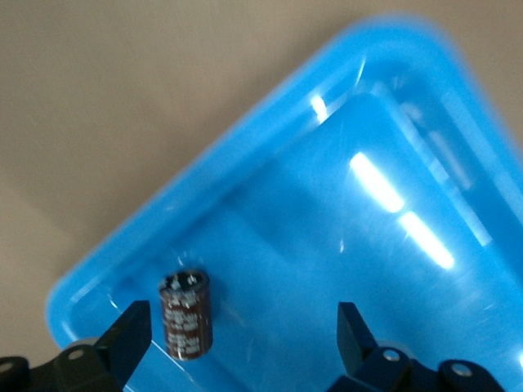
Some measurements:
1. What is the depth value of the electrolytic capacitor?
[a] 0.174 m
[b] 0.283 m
a
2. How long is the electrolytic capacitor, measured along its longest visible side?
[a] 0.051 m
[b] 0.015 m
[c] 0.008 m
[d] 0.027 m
a
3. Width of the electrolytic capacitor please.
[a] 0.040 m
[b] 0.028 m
b
